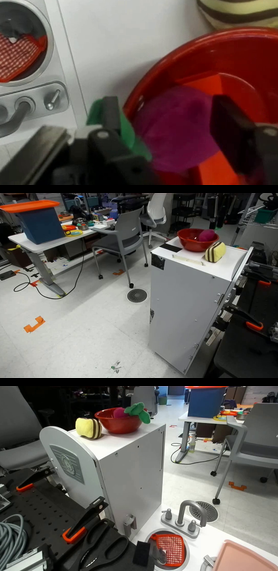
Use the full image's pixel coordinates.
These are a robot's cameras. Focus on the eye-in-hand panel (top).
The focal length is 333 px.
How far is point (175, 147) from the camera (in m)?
0.192
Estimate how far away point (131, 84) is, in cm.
23.9
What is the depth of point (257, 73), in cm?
21.9
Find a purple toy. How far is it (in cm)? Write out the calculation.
Position in the image: (173, 127)
Opposite edges: (162, 93), (201, 163)
Size in the image = sqrt((201 - 162)^2 + (163 - 93)^2) = 80 px
Actual size: about 4.8 cm
Depth = focal length * actual size / size in the image = 333 * 4.8 / 80 = 20.0 cm
